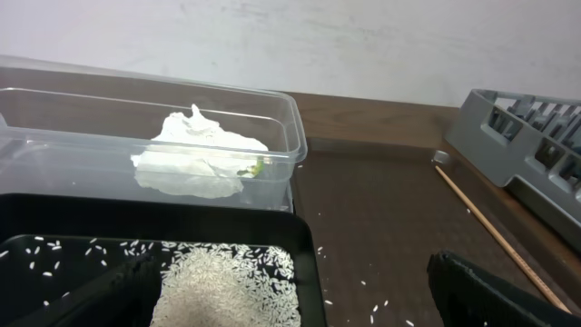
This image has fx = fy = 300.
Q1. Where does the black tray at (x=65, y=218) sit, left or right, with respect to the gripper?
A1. left

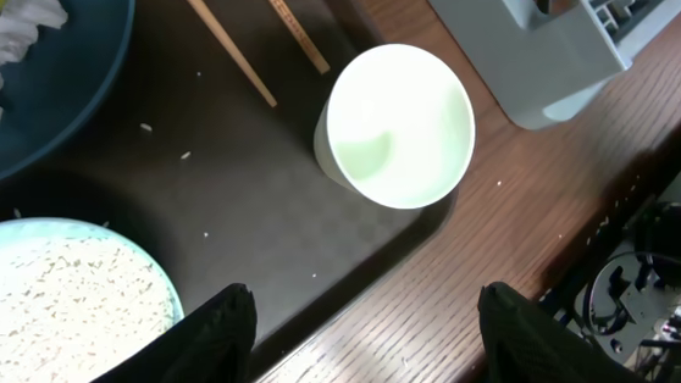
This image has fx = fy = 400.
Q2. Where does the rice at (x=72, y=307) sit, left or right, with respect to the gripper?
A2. left

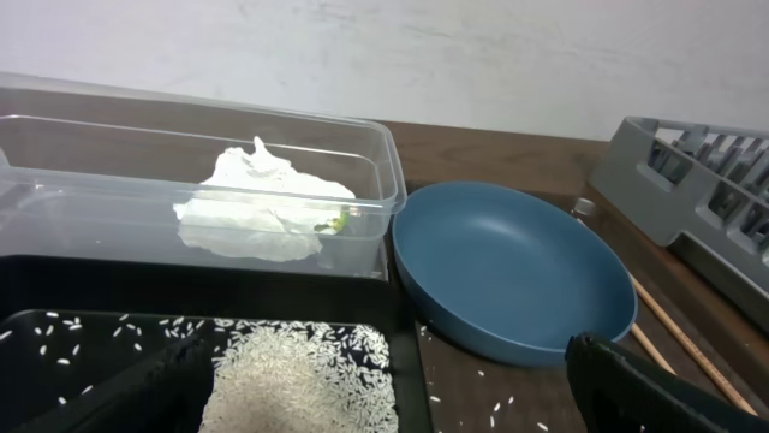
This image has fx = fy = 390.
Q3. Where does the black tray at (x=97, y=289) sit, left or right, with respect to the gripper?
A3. left

